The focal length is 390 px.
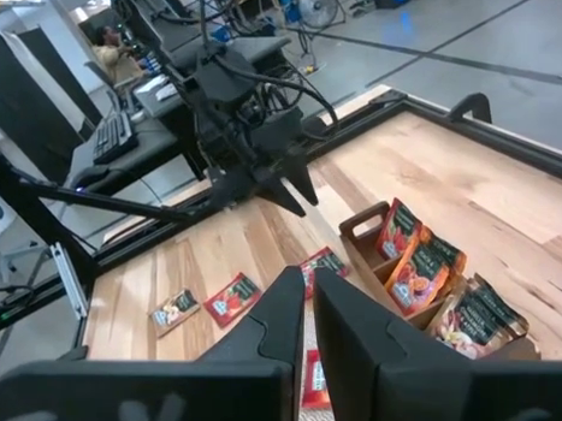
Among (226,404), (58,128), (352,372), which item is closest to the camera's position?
(226,404)

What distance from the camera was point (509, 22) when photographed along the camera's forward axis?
3.110 meters

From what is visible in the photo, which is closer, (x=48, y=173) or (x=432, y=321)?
(x=432, y=321)

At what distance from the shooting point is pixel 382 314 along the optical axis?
0.245 feet

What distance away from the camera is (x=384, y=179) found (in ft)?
2.131

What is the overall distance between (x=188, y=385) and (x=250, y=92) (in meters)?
0.431

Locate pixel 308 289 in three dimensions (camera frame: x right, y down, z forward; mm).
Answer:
(34, 99, 491)

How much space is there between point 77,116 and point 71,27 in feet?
3.446

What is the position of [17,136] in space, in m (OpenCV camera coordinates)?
(-2.325, -0.653, 3.348)

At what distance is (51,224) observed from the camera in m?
0.705

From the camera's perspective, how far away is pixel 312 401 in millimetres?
386

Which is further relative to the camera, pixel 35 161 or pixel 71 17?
pixel 71 17

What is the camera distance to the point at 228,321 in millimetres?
534

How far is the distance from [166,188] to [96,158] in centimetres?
21.8

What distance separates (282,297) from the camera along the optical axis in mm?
84

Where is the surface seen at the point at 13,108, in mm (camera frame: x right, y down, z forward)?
(-2396, -912, 3402)

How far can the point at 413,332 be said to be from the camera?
68mm

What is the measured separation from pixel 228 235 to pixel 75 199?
0.284 m

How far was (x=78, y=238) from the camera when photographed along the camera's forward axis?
76.3 centimetres

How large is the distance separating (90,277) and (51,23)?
4386 millimetres

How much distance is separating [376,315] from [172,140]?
3.542 feet

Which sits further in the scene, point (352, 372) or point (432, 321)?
point (432, 321)

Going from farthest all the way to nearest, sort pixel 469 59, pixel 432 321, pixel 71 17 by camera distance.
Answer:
pixel 71 17 → pixel 469 59 → pixel 432 321
